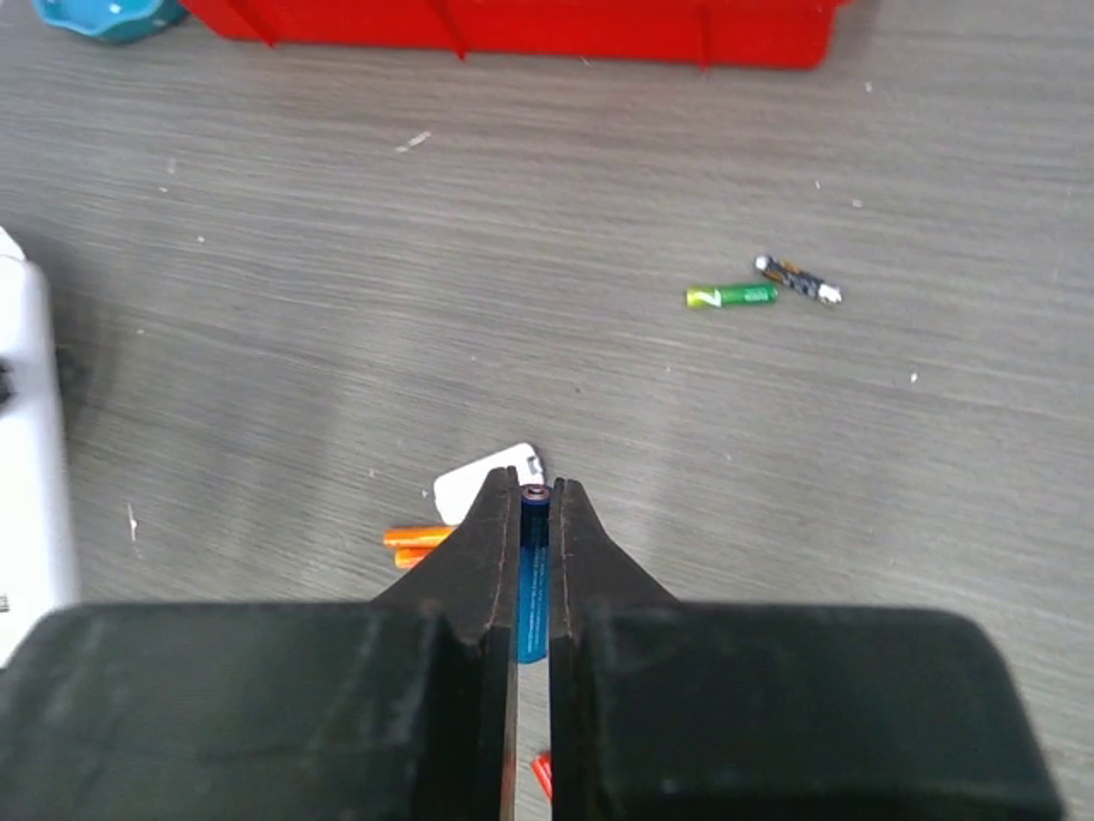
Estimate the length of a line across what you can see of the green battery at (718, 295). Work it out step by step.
Real size ~ 4.3 cm
Edges: (686, 297), (776, 293)
Apparent size = sqrt((776 - 686)**2 + (297 - 293)**2) = 90 px
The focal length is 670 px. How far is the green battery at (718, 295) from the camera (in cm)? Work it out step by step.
Depth = focal length * real size / apparent size = 670 * 4.3 / 90 = 32.0 cm
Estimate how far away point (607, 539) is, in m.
0.102
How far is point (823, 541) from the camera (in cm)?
30.3
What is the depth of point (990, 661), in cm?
3.3
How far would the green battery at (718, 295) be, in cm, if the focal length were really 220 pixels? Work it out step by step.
Depth = focal length * real size / apparent size = 220 * 4.3 / 90 = 10.5 cm
